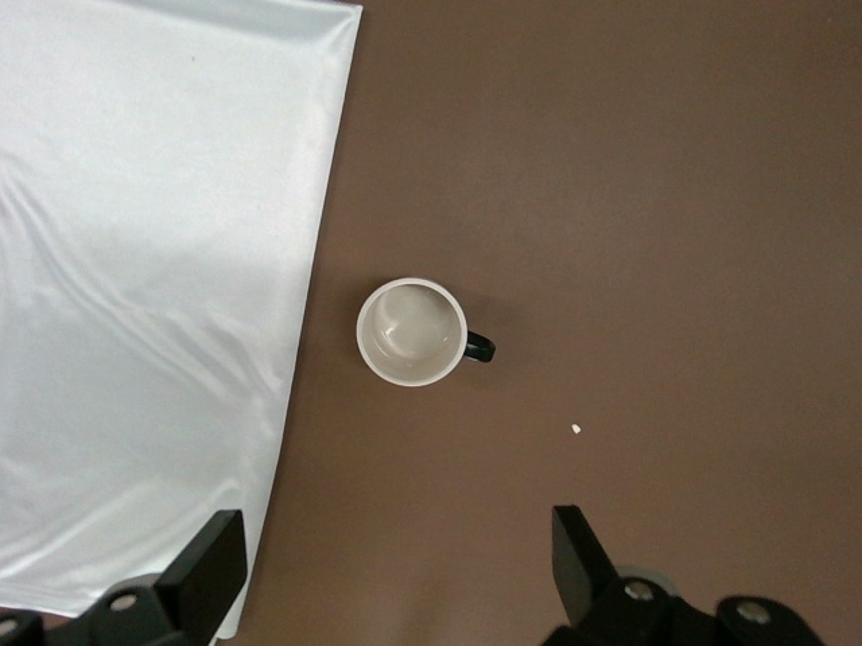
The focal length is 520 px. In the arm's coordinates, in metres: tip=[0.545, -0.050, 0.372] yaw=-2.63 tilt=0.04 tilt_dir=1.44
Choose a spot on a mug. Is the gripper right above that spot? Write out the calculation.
Mug: pixel (414, 337)
Where the gripper would land: (429, 329)
Offset right in the image ≈ -0.015 m
Offset up in the image ≈ -0.008 m
Image right, in the arm's axes = (cos(yaw), sin(yaw)) = (cos(-2.63), sin(-2.63)) = (-0.872, -0.490)
Image up, in the arm's axes = (-sin(yaw), cos(yaw)) = (0.490, -0.872)
Move = offset right × image right + offset up × image up = -0.015 × (-0.872, -0.490) + (-0.008) × (0.490, -0.872) = (0.009, 0.014) m
Target = tip + move = (0.545, -0.050) + (0.009, 0.014) = (0.554, -0.036) m
Length of the move = √(0.009² + 0.014²) = 0.017 m
Lined up (within 0.02 m)? 0.017 < 0.02, so yes
